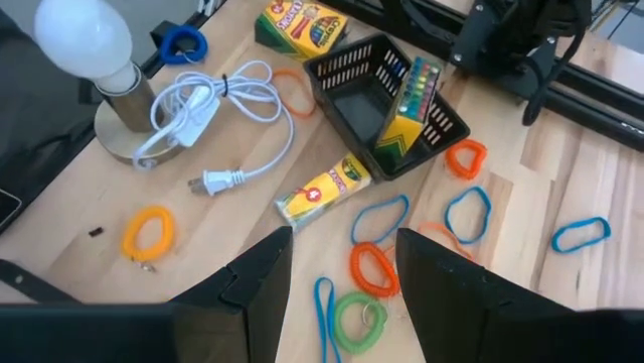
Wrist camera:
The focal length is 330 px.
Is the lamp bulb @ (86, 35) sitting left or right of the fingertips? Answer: Left, that's it.
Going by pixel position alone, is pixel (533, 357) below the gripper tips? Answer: Yes.
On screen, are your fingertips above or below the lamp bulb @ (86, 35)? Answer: In the camera image, the fingertips are below the lamp bulb @ (86, 35).
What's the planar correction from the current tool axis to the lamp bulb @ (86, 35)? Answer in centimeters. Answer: To line the gripper up with the lamp bulb @ (86, 35) in its own frame, it should move 17.2 cm to the left and 7.3 cm up.
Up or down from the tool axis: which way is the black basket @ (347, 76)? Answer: It's up in the gripper's frame.
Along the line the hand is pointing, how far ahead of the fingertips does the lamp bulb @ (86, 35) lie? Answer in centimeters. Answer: Close to 14.8 cm.
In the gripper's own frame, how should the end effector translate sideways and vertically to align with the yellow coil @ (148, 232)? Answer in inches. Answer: Shift 6.8 in to the left and 3.8 in down.
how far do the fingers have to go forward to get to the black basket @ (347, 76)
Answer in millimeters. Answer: About 315 mm, forward only.
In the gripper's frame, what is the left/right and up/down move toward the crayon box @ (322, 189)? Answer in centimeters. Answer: In the gripper's own frame, pointing the fingers straight at the crayon box @ (322, 189) calls for a shift of 0.8 cm to the left and 6.2 cm down.
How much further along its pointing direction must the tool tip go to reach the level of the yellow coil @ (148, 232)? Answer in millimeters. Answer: Looks like 177 mm.
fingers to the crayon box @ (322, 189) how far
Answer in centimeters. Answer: Around 21.3 cm to the crayon box @ (322, 189).
